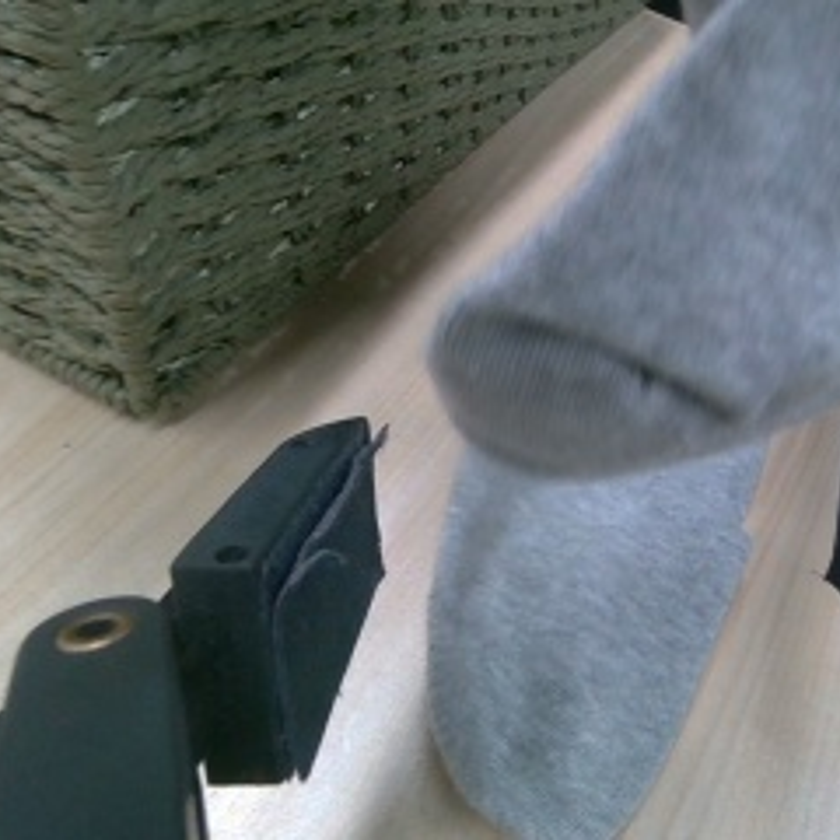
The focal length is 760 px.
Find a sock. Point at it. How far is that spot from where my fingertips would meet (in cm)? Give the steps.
Where the fingertips would meet: pixel (601, 470), depth ≈ 11.4 cm
Sock: pixel (589, 568), depth ≈ 17.7 cm
Ahead = object depth - fingertip depth = 17.7 - 11.4 = 6.3 cm
Right of the fingertips ≈ 0.3 cm
Down from the fingertips ≈ 2.7 cm
Total distance = sqrt(ahead^2 + right^2 + down^2) = sqrt(6.3^2 + 0.3^2 + 2.7^2) = 6.9 cm
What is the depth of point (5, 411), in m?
0.173
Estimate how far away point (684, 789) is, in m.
0.153
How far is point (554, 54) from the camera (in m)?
0.323
